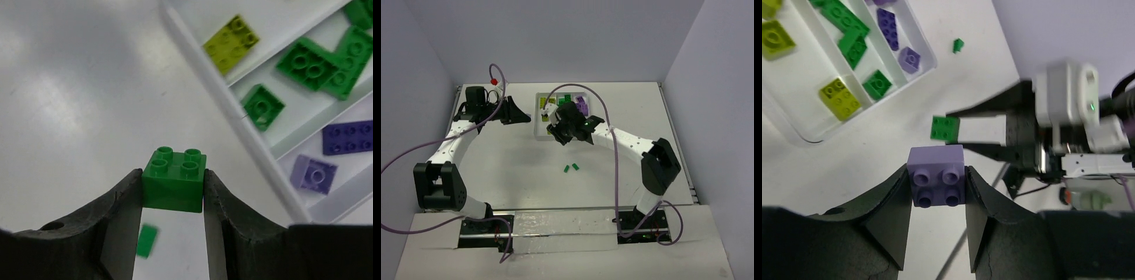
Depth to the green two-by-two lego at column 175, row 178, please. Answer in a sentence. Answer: The green two-by-two lego at column 175, row 178 sits about 13.6 cm away.
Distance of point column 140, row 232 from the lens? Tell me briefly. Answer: 27.7 cm.
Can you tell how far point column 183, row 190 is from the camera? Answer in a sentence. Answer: Its depth is about 13.8 cm.
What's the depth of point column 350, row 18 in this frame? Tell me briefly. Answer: Approximately 26.4 cm.
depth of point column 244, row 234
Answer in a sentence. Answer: Its depth is about 6.5 cm.
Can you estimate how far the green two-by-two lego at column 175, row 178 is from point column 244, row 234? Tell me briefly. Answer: Around 7.3 cm, point to point.
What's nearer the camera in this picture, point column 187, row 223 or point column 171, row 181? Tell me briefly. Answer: Closer: point column 171, row 181
